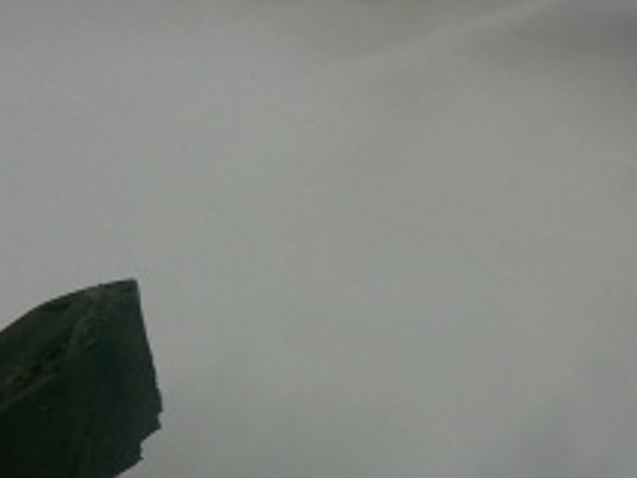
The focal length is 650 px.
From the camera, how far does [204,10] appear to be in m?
0.31

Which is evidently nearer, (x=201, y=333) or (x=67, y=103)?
(x=201, y=333)

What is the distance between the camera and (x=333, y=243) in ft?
0.69

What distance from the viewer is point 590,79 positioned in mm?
309

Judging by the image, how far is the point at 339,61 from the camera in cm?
29.3

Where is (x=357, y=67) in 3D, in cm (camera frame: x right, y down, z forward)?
(1.8, -7.5, 29.0)

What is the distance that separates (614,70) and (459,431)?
0.24 m

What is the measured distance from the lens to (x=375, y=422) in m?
0.16

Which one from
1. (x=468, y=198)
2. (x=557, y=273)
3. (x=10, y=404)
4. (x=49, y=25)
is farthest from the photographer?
(x=49, y=25)

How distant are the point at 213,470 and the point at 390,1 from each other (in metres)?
0.27

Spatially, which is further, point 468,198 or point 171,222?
point 468,198

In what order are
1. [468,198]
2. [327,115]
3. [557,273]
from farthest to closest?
[327,115], [468,198], [557,273]

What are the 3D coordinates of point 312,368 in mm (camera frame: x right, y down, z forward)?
(-1, 35, 173)

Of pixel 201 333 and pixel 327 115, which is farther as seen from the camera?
pixel 327 115

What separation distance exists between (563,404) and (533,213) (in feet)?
0.27

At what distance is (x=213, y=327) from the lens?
0.18m

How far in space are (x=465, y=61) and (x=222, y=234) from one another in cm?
16.3

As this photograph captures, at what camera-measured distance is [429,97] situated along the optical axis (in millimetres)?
279

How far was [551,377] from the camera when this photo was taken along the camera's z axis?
17.7cm

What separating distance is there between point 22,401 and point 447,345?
13.5 centimetres

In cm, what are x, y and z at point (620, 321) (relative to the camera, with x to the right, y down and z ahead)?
(9.6, 2.6, 19.5)

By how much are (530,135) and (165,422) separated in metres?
0.19

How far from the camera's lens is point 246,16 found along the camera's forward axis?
12.30 inches
